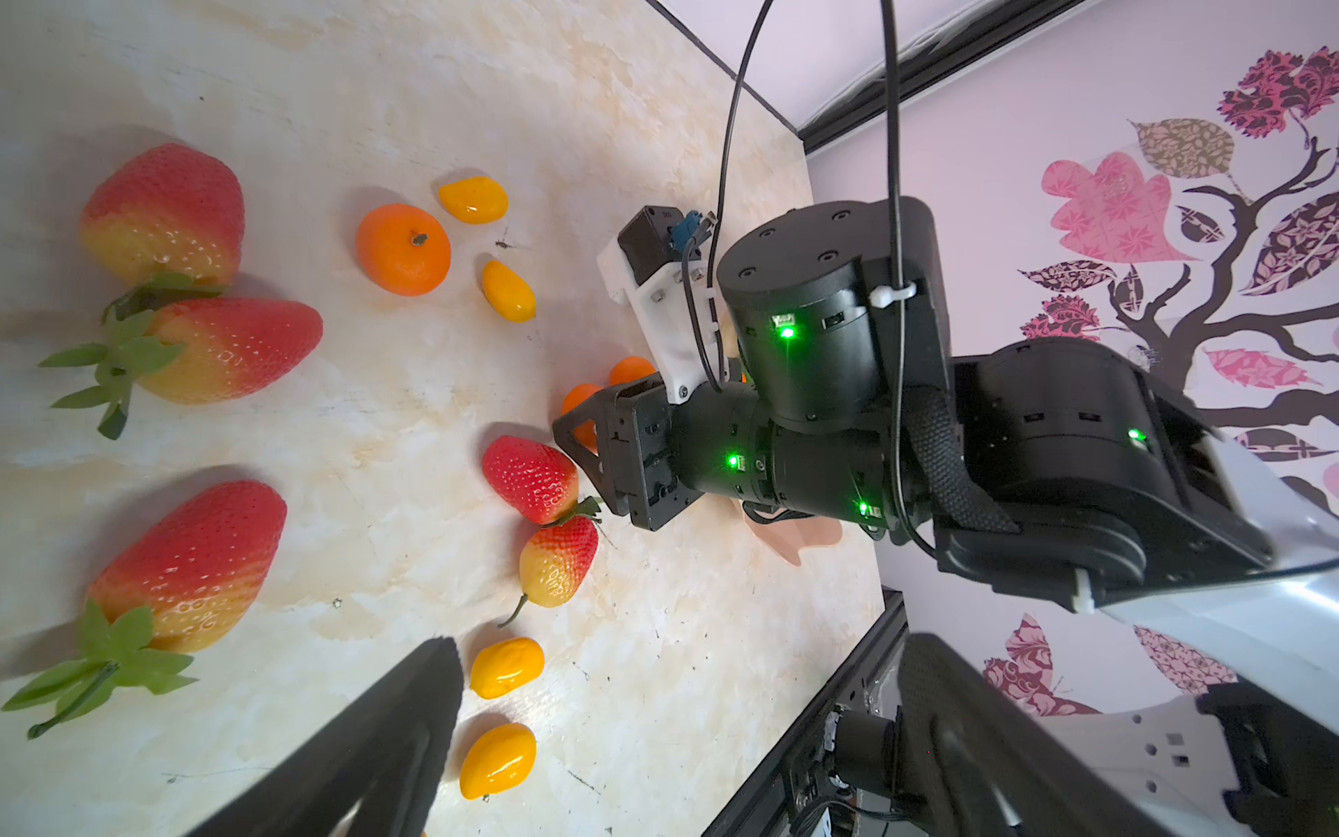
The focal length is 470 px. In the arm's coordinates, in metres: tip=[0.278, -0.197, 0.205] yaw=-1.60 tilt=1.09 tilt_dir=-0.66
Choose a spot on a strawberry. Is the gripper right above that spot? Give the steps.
Strawberry: pixel (164, 219)
Spot straight below the gripper: (365, 615)
Gap right in the image: about -0.097 m
Gap up in the image: about 0.126 m
Image right, in the arm's axes = (cos(yaw), sin(yaw)) = (cos(-1.60), sin(-1.60)) = (-0.029, -1.000)
Image up, in the arm's axes = (-sin(yaw), cos(yaw)) = (1.000, -0.029)
Move = gap right * image right + gap up * image up = -0.097 * (-0.029, -1.000) + 0.126 * (1.000, -0.029) = (0.129, 0.093) m
Goal = tip + move = (0.278, -0.197) + (0.129, 0.093) = (0.407, -0.104) m
Distance to move = sqrt(0.129^2 + 0.093^2) = 0.159 m
Lined up (within 0.02 m)? 0.159 >= 0.02, so no
